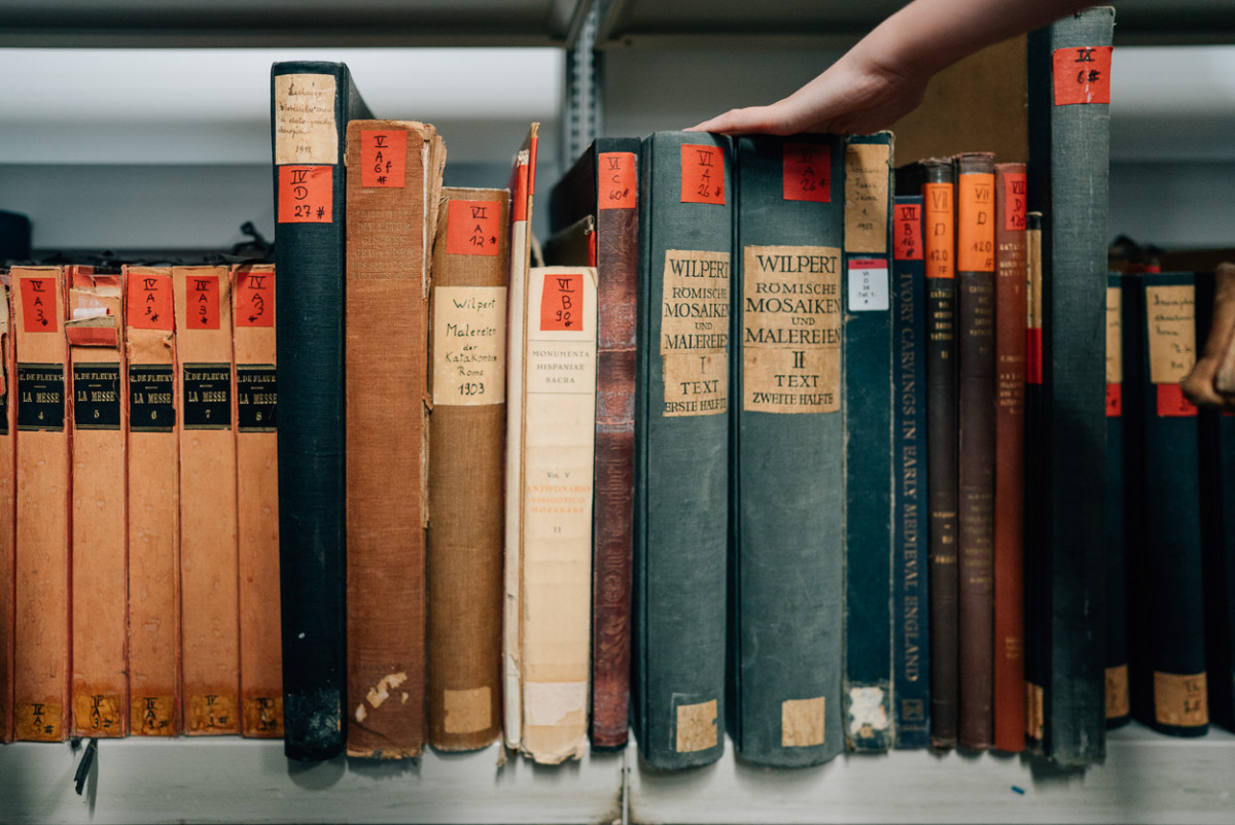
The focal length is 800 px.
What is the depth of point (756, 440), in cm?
52.7
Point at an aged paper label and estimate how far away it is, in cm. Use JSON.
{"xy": [696, 333], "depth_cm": 51.8}
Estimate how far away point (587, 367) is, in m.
0.521
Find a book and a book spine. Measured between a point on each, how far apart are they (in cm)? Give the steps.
Book: at (310, 391), depth: about 50.6 cm
Book spine: at (1070, 365), depth: about 52.4 cm
Offset in the image plane: about 49.4 cm
Depth offset = 52.4 - 50.6 = 1.8 cm
Straight-line distance = sqrt(offset in the image plane^2 + depth offset^2) = sqrt(49.4^2 + 1.8^2) = 49.4 cm
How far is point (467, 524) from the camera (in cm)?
52.6
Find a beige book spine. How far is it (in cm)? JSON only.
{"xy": [209, 504], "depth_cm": 54.7}
